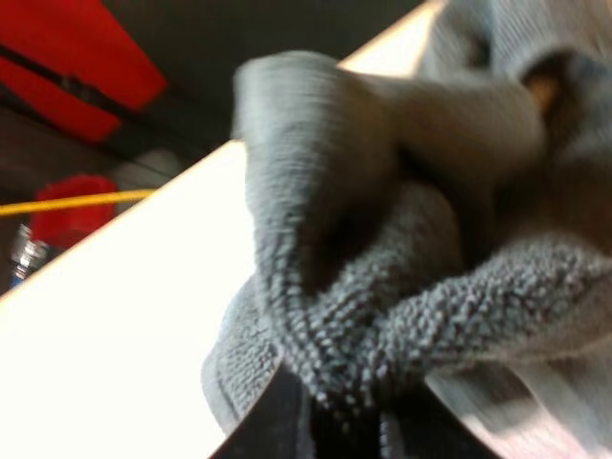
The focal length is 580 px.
Q: How far does the camera sit from the surface at (98, 60) in m? Digits only.
A: 1.54
Q: camera distance: the surface at (13, 118) less than the surface at (44, 397)? Answer yes or no.
A: no
Q: camera to the surface at (120, 241) distance pls
Give it in m. Digits only.
A: 0.61
Q: how far is the surface at (145, 229) from the surface at (124, 51) in real life
Give it in m. Digits only.
A: 1.11
